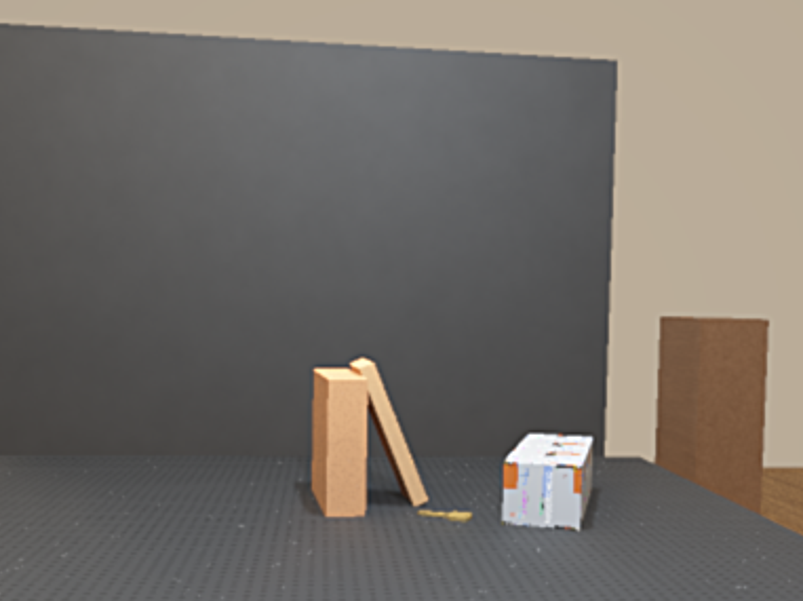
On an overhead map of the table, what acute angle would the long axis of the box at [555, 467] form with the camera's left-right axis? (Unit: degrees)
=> 75°
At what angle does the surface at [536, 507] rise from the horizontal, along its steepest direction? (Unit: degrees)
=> 90°
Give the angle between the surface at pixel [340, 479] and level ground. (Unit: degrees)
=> 90°
